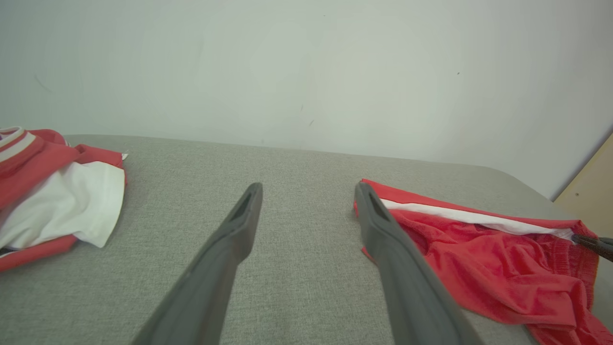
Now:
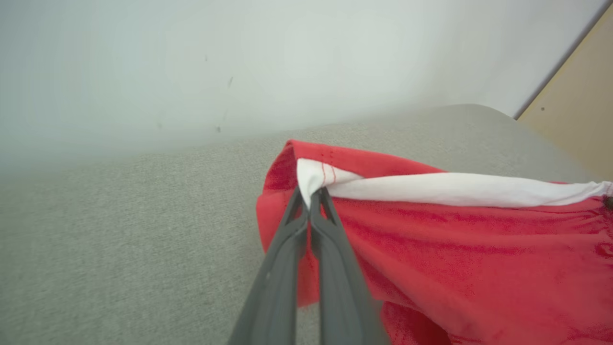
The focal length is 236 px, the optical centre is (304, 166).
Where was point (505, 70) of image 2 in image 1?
[526, 153]
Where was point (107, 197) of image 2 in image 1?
[250, 152]
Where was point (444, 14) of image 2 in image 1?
[460, 102]
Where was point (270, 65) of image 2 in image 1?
[333, 117]
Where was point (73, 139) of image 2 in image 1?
[211, 138]
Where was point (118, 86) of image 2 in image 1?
[248, 113]
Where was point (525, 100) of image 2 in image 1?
[557, 187]
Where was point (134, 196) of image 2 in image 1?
[262, 154]
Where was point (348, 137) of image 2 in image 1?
[377, 160]
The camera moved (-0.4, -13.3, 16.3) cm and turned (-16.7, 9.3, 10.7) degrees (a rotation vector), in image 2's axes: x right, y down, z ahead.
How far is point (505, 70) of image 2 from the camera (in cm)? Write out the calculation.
Match in image 1: (526, 153)
Lens distortion: too large to triangulate
Depth by eye ≈ 70.7 cm
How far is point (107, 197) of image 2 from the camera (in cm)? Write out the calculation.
Match in image 1: (250, 152)
Lens distortion: small
Without the rotation = (250, 152) rotated by (16.7, -9.3, -10.7) degrees = (194, 93)
Shift in y = 93 − 197 = -104 px
Pixels from centre = 93 − 166 = -73 px
Depth = (focal length × move down − pixels from centre × move ahead) / shift = (236 × (-13.3) − (-73) × 16.3) / (-104) = (-3138.8 − (-1189.9)) / (-104) = -1948.9 / (-104) = 18.7 cm
